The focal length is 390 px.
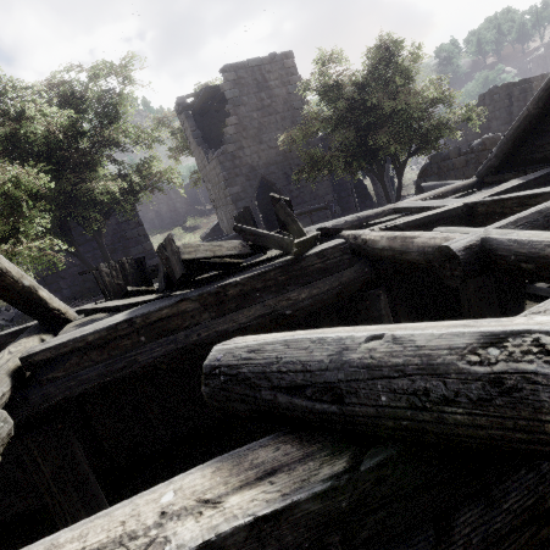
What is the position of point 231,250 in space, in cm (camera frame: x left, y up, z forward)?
(59, 33, 551)

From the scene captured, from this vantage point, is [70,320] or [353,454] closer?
[353,454]

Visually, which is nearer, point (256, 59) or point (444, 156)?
point (444, 156)

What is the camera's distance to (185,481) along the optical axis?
61.0 inches

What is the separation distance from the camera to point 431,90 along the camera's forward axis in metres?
14.2

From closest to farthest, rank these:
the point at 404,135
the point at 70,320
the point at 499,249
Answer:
the point at 499,249 → the point at 70,320 → the point at 404,135

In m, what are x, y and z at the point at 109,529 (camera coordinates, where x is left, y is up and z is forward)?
(0.58, -0.91, 1.42)

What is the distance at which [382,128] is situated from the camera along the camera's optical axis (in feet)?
48.0

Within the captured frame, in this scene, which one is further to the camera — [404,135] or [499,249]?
[404,135]

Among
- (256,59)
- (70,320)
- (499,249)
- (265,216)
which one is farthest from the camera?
(265,216)

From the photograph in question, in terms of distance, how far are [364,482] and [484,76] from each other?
313 ft

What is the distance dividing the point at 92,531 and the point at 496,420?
1.45 metres

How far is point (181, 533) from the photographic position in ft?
4.27

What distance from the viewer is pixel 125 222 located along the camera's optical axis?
20.0 meters

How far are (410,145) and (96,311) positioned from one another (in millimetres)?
13623

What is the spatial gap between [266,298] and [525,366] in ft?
14.5

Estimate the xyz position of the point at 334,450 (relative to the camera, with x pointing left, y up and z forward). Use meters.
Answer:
(-0.23, -0.68, 1.46)

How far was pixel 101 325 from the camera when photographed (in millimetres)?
5046

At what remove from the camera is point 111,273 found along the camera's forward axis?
20.4 feet

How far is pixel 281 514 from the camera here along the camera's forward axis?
1287 mm

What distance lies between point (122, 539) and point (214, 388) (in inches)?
27.5

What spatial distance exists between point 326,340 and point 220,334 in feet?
12.3

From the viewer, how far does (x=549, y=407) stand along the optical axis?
964 millimetres
